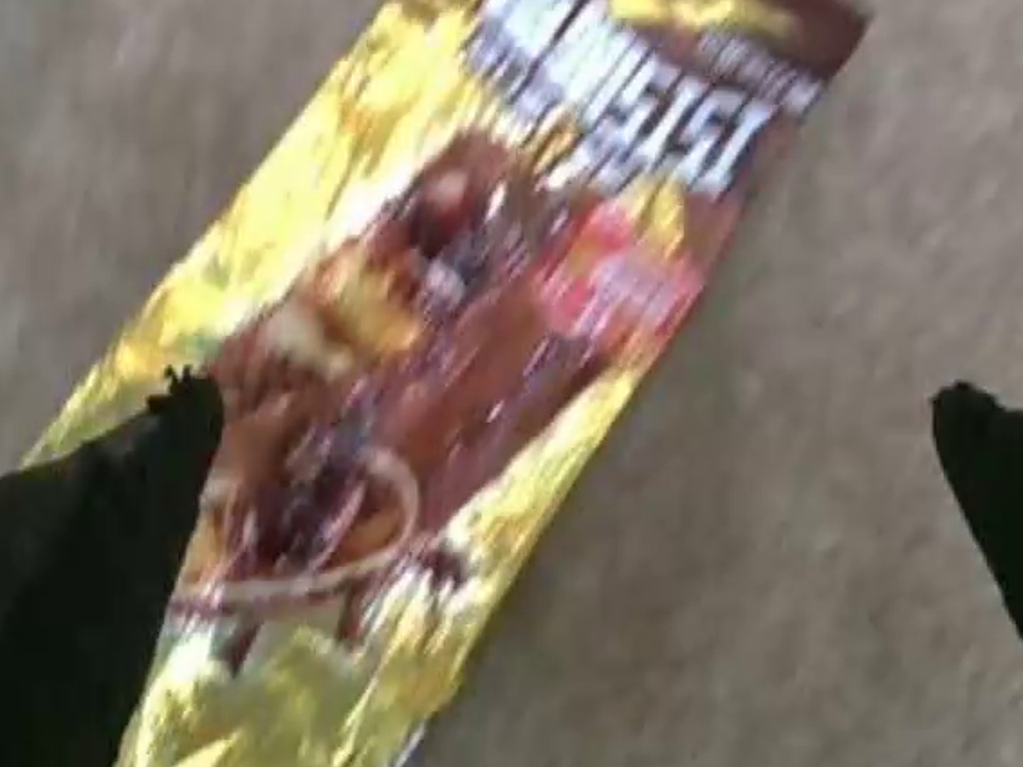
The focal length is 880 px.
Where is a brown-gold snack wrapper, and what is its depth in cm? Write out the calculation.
Position in the image: (459, 260)
Edges: (145, 308), (532, 547)
Apparent span = √((532 − 145)² + (547 − 308)²) = 455 px
Physical span ≈ 7.3 cm
Distance = focal length × physical span / apparent span = 880 × 7.3 / 455 = 14.1 cm
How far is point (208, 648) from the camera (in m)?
0.138
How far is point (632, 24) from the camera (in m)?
0.166
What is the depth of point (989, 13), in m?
0.180
